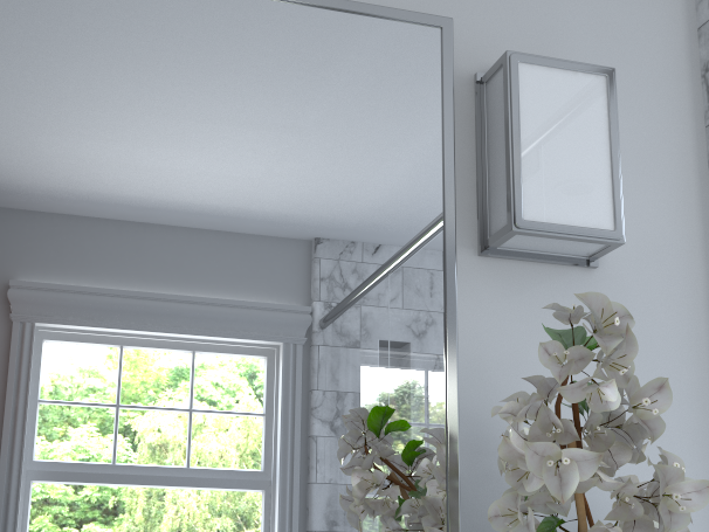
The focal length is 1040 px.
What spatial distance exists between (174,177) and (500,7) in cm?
56

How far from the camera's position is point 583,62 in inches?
60.4

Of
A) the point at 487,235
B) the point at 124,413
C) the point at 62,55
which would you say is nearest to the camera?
the point at 124,413

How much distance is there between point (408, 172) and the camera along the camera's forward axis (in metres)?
1.37

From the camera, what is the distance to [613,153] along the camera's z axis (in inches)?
54.7

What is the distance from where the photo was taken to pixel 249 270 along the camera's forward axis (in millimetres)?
1262

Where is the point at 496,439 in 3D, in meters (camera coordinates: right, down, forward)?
(0.18, 0.22, 1.32)

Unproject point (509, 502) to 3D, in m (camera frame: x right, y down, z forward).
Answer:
(0.16, 0.24, 1.06)

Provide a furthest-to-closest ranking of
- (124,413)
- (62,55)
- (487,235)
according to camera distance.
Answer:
(487,235) → (62,55) → (124,413)

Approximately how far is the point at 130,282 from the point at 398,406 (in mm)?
356

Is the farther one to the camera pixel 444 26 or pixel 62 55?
pixel 444 26

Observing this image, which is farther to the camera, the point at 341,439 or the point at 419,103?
the point at 419,103

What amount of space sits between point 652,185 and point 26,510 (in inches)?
37.8

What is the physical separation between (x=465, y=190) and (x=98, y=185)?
0.49 m

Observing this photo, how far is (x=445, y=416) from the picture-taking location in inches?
50.5

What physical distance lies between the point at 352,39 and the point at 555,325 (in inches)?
18.4

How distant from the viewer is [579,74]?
141 centimetres

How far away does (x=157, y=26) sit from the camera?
132 cm

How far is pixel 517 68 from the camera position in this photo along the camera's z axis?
1384 millimetres

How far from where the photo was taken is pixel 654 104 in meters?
1.55

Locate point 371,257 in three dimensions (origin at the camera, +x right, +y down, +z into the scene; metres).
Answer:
(0.02, -0.01, 1.31)

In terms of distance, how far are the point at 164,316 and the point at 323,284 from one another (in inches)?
7.9
